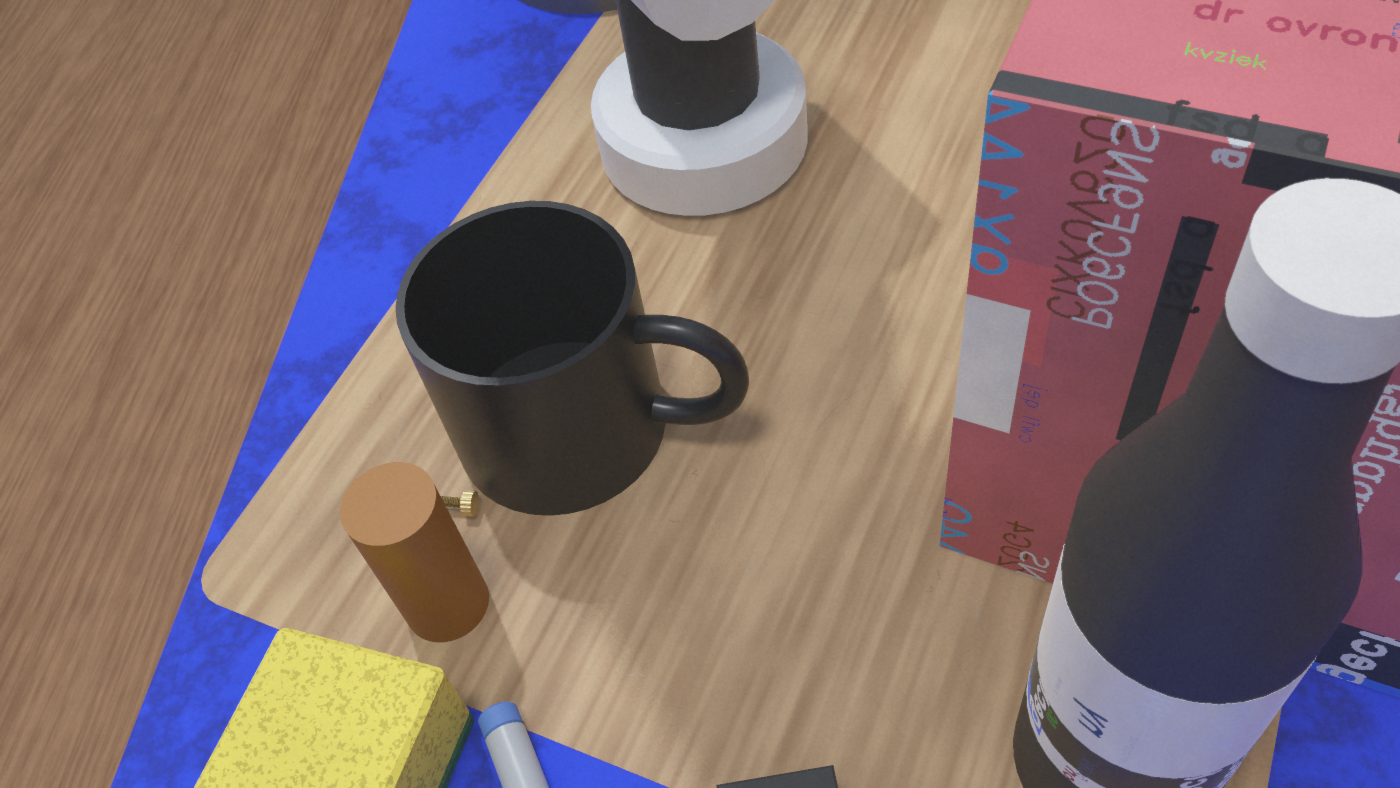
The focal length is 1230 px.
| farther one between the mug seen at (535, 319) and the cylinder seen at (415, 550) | mug |
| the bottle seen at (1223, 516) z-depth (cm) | 23.7 |
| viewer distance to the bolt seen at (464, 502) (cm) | 45.2 |
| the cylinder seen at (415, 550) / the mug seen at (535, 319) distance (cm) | 13.2 |
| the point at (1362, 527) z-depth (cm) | 32.8 |
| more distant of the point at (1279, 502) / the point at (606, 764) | point at (606, 764) |
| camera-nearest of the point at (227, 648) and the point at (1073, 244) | point at (1073, 244) |
